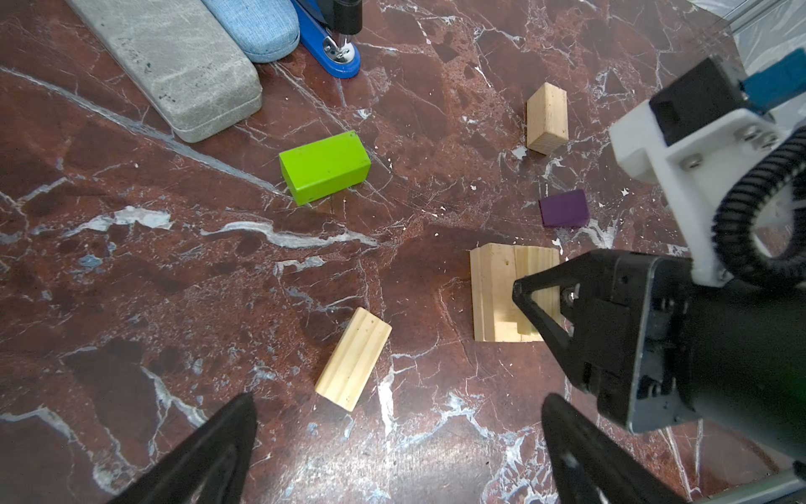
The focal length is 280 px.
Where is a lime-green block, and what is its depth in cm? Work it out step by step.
Pixel: (328, 165)
Opposite edges: (285, 181), (365, 151)
Apparent size = √((365 - 285)² + (181 - 151)²) = 85 px
Physical size ≈ 6.3 cm
Distance from the camera = focal length × physical size / apparent size = 280 × 6.3 / 85 = 20.8 cm
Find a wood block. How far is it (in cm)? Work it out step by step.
Pixel: (345, 375)
Opposite edges: (335, 349), (372, 368)
Apparent size = √((372 - 335)² + (368 - 349)²) = 42 px
Physical size ≈ 3.0 cm
Distance from the camera = focal length × physical size / apparent size = 280 × 3.0 / 42 = 20.0 cm
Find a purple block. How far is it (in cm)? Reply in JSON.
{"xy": [563, 208], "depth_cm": 29.3}
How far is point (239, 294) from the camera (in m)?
0.20
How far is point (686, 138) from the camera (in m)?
0.12
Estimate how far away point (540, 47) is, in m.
0.36
